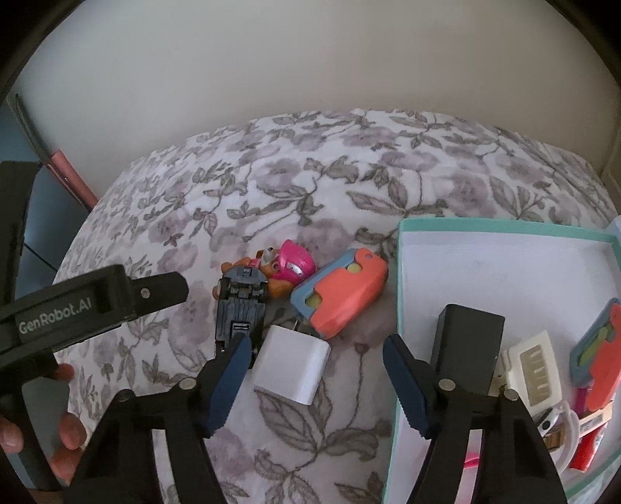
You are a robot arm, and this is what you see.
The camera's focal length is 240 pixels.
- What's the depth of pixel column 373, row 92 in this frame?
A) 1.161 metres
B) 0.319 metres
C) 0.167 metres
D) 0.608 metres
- B) 0.319 metres
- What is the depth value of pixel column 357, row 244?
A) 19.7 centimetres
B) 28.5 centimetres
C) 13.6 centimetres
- A) 19.7 centimetres
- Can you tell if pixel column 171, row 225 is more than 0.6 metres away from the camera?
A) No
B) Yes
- A) No
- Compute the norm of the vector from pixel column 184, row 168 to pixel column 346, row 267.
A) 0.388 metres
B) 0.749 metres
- A) 0.388 metres
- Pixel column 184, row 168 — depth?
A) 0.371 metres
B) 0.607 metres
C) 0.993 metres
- A) 0.371 metres
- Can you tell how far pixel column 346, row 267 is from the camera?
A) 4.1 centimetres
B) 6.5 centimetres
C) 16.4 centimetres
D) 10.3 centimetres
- C) 16.4 centimetres
